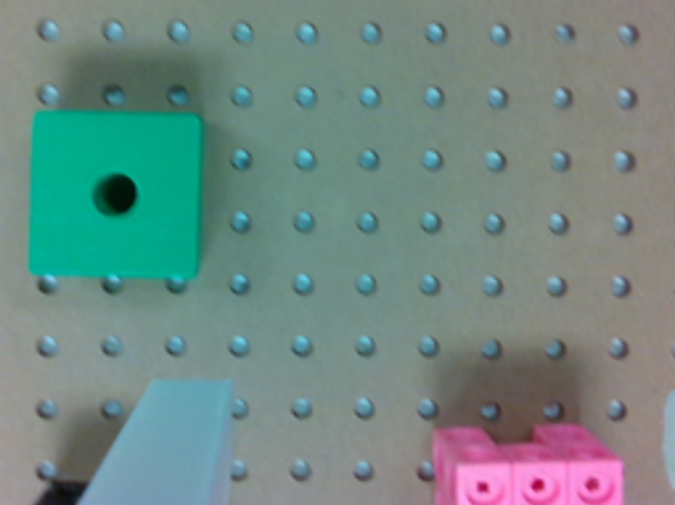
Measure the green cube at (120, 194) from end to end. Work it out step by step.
Physical size ~ 6.0 cm
Opposite edges: (33, 192), (200, 197)
Size in the image = sqrt((200 - 33)**2 + (197 - 192)**2) = 167 px
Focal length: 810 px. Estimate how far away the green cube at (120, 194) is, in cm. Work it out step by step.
Depth = focal length * physical size / size in the image = 810 * 6.0 / 167 = 29.1 cm
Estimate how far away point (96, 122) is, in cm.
29.1
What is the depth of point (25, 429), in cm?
32.5
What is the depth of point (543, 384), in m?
0.327
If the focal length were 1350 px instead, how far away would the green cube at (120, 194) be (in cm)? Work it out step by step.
Depth = focal length * physical size / size in the image = 1350 * 6.0 / 167 = 48.5 cm
